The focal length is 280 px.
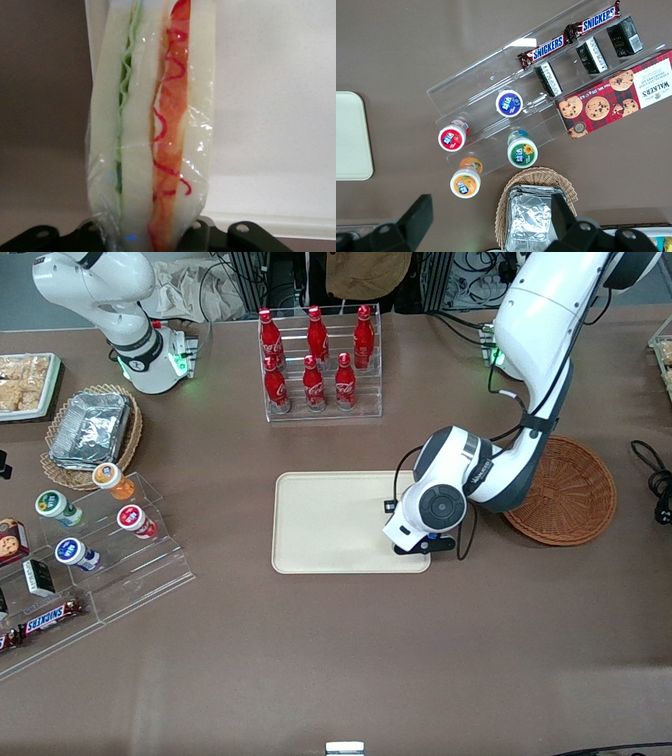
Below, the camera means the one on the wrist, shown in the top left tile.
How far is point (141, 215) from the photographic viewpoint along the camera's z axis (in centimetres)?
11.1

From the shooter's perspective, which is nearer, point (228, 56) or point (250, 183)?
point (228, 56)

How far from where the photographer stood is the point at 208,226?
11.8cm

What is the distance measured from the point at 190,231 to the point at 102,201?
38 millimetres

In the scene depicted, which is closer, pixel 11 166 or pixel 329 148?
pixel 329 148

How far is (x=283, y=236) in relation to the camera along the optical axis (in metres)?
0.29

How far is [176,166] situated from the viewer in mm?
115

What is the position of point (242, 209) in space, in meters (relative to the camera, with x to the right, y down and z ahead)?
(0.074, 0.083, 0.281)

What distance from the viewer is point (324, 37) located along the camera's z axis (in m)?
0.18

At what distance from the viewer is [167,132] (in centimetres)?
11.6

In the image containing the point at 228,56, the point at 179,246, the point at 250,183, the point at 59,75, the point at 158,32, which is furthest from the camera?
the point at 250,183

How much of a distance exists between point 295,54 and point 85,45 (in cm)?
14.7

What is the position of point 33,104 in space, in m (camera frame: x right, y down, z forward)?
(-0.106, -0.018, 0.231)

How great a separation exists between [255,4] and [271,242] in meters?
0.14

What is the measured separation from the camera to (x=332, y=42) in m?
0.18

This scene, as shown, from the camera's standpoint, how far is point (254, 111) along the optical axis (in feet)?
0.71

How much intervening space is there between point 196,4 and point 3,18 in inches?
5.45

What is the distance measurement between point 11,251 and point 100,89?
0.07m

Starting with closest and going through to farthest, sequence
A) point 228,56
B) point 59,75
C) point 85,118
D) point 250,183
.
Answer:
1. point 228,56
2. point 59,75
3. point 85,118
4. point 250,183

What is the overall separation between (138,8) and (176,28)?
0.02 metres

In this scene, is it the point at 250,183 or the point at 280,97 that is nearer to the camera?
the point at 280,97

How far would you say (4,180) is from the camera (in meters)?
0.28

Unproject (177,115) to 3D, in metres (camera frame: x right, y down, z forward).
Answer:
(0.004, -0.005, 0.117)
